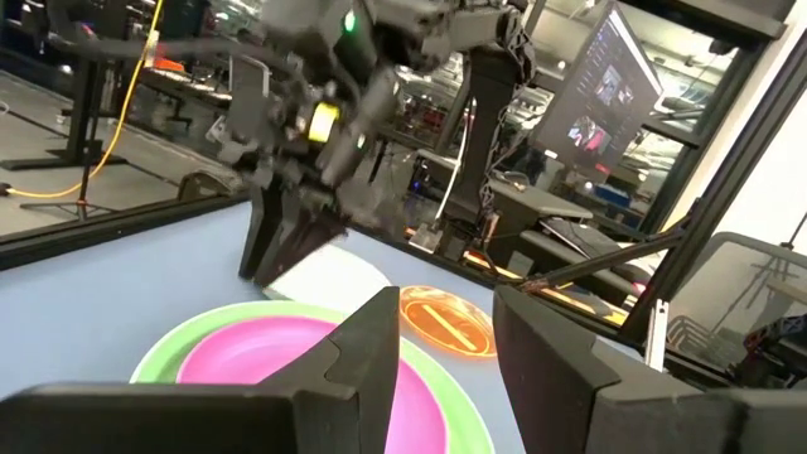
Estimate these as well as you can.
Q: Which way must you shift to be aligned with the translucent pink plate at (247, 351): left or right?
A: Left, as far as I can tell.
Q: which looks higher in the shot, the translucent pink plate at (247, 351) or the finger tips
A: The finger tips are higher in the shot.
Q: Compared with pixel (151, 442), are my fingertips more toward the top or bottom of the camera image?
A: The fingertips are closer to the top edge than pixel (151, 442).
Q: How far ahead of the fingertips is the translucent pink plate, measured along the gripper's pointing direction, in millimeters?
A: Still 170 mm.
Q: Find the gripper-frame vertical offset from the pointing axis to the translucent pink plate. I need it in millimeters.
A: Looks like 141 mm down.
